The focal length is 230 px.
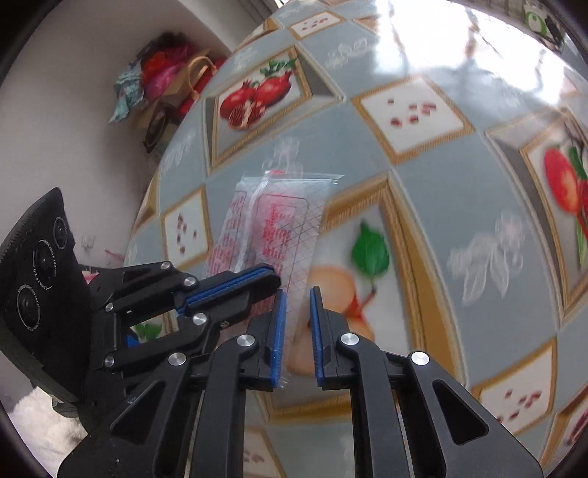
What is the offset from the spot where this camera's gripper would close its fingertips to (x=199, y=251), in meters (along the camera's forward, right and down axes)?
(0.024, -0.075, -0.030)

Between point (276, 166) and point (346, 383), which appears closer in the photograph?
point (346, 383)

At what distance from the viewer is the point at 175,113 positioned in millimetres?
758

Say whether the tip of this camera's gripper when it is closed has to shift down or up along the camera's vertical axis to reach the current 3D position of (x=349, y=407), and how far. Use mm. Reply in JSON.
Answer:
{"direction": "down", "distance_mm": 51}

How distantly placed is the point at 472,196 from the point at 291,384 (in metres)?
0.139

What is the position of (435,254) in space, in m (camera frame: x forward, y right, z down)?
(0.092, 0.063, 0.006)

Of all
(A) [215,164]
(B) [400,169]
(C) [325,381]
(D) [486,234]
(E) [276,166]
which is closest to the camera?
(C) [325,381]

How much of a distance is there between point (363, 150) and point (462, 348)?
11.6 cm

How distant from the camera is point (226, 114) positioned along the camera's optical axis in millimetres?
173

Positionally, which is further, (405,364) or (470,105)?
(470,105)

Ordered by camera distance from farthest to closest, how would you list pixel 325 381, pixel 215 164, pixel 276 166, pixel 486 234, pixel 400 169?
pixel 215 164, pixel 276 166, pixel 400 169, pixel 486 234, pixel 325 381

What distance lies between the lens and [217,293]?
0.087 metres

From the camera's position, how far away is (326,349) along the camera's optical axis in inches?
2.86

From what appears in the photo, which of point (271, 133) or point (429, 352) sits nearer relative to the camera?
point (429, 352)

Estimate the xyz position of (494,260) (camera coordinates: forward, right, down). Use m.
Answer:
(0.078, 0.092, 0.008)

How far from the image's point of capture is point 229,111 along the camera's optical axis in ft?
0.564

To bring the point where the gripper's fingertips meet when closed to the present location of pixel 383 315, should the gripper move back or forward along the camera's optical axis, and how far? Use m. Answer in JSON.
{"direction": "back", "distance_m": 0.032}

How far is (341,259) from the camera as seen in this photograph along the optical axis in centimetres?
11.1

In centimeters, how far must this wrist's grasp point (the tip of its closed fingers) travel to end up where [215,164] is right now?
12.5

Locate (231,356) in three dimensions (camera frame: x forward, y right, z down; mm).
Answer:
(63, -22, 36)

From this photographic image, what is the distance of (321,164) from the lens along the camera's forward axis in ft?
0.411

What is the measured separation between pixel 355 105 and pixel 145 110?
3.563 ft

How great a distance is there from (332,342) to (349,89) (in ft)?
0.497

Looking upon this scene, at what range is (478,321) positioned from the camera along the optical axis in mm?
77

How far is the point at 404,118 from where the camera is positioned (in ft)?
0.354

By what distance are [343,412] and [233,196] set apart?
0.151 metres

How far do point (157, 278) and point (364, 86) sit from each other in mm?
167
